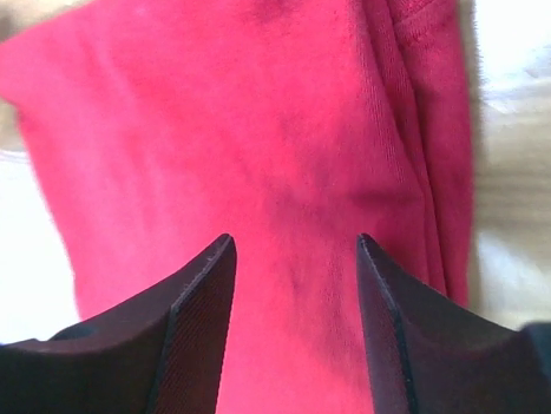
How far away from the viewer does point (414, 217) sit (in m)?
0.140

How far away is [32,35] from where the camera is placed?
8.87 inches

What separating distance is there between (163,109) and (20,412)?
0.156 m

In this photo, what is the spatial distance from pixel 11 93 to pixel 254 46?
0.171 metres

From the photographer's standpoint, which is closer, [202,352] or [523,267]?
[202,352]

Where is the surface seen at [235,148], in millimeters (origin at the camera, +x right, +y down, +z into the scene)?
(-15, -23, 179)

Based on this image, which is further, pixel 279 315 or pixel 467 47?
pixel 279 315

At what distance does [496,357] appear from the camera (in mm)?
42

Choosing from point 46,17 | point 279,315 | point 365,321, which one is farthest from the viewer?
point 46,17

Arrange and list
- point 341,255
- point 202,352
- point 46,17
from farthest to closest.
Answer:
point 46,17 > point 341,255 > point 202,352

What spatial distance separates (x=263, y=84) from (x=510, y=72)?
3.10 inches

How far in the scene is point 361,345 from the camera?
171 millimetres

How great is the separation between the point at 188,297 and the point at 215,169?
9.8 cm

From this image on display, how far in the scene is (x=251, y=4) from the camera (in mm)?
145

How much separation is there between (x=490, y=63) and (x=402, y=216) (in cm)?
5.2

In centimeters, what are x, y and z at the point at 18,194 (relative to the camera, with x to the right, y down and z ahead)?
(-21.8, -1.2, 40.8)

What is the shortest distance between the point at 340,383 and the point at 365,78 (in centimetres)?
11.7

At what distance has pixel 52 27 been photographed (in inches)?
8.48

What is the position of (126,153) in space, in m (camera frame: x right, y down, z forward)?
(-0.069, -0.025, 0.222)

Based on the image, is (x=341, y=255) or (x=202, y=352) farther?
(x=341, y=255)

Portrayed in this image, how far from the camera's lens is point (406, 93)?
0.131 meters

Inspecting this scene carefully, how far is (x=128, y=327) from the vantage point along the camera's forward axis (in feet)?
0.266

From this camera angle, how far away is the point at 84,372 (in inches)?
2.18
